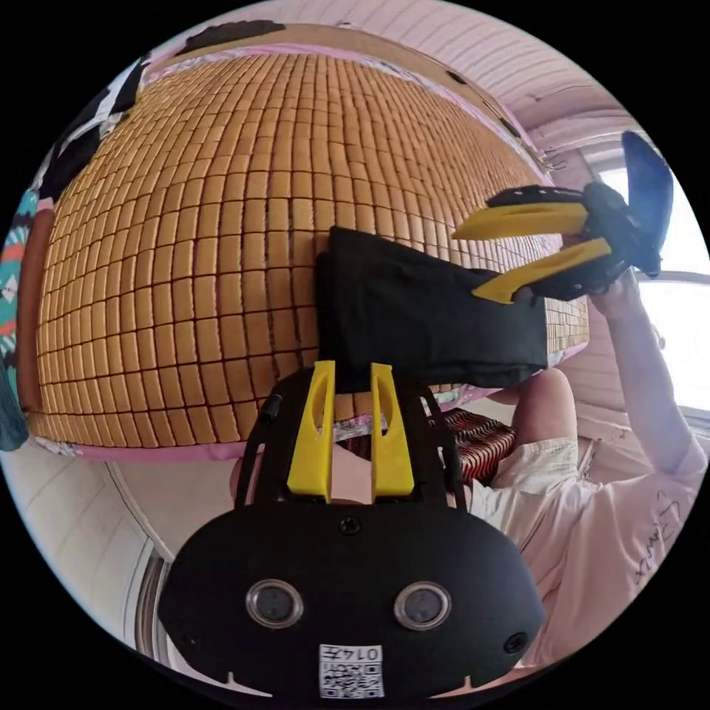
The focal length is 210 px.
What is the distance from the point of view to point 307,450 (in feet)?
0.236

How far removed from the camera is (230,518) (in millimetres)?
44

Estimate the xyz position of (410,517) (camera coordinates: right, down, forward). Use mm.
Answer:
(15, 43, 47)

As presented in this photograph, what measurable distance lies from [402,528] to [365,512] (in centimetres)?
1.1

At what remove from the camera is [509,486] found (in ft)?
1.112

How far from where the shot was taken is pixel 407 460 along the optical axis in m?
0.070

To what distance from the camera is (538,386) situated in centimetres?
50.0

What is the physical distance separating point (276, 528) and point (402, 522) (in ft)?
0.113

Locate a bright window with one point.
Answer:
(684, 340)

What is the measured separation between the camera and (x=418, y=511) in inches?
1.92

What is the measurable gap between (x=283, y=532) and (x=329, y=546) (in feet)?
0.042

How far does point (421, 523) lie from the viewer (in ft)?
0.150

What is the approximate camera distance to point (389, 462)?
0.069m

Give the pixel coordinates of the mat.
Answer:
(185, 244)

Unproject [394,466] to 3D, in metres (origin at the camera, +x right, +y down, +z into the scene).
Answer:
(0.013, 0.037, 0.068)

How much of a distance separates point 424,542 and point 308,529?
0.031 metres
